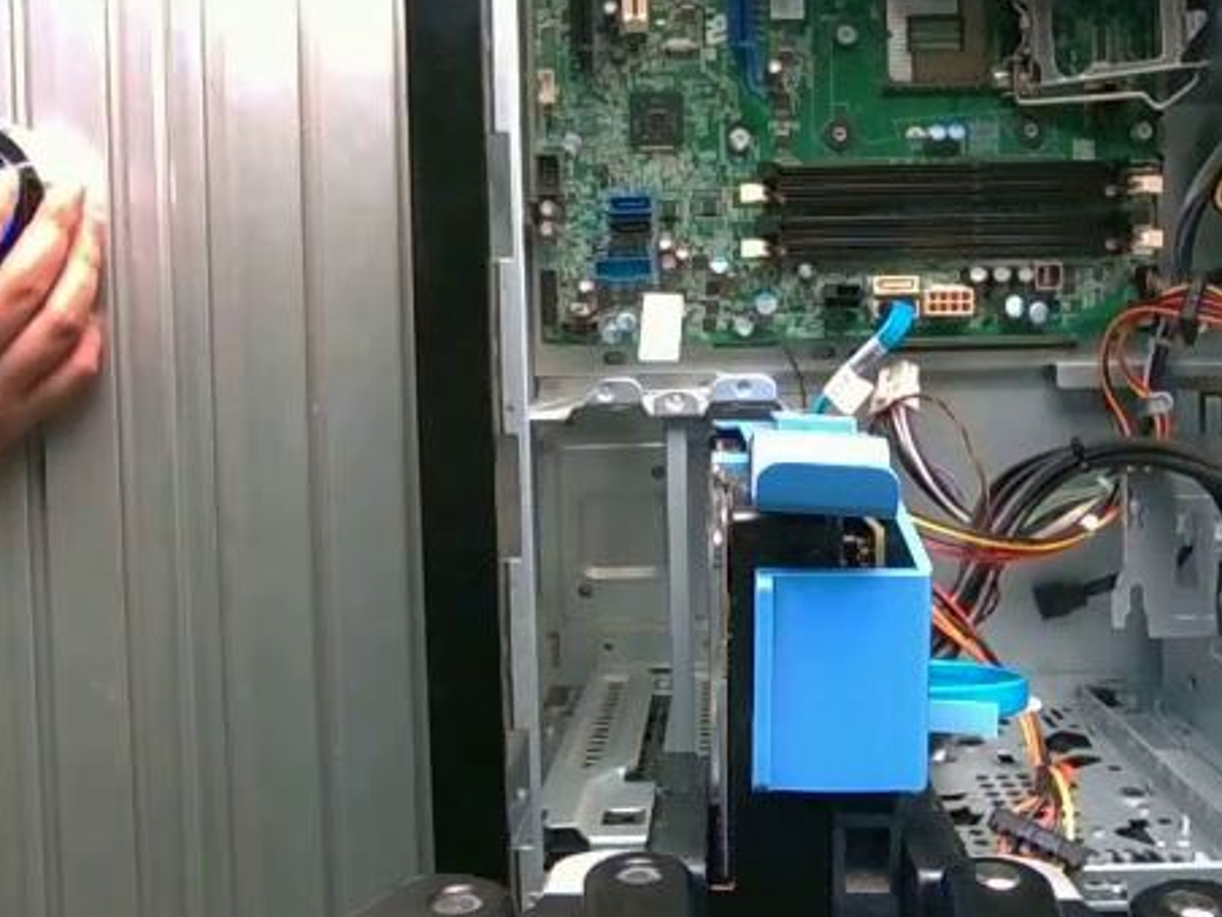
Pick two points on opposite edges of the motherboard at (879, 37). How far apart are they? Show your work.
Actual size ≈ 24.8 cm
Edge pixels: (533, 44), (1193, 31)
Size in the image = √((1193 − 533)² + (44 − 31)²) = 660 px
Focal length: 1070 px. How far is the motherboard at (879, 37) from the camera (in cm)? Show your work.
Distance = focal length × actual size ÷ size in the image = 1070 × 24.8 ÷ 660 = 40.2 cm
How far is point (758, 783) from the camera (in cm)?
12.2
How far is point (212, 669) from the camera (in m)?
0.444
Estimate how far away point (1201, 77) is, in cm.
39.4
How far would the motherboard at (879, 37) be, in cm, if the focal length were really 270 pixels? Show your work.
Distance = focal length × actual size ÷ size in the image = 270 × 24.8 ÷ 660 = 10.1 cm
